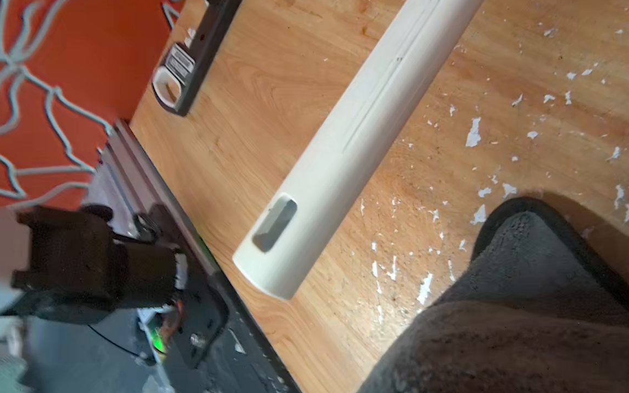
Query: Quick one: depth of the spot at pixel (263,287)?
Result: That's 15.9 centimetres.
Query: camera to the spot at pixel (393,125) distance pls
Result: I'd say 16.3 centimetres.
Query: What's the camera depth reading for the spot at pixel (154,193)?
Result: 51.5 centimetres or so.
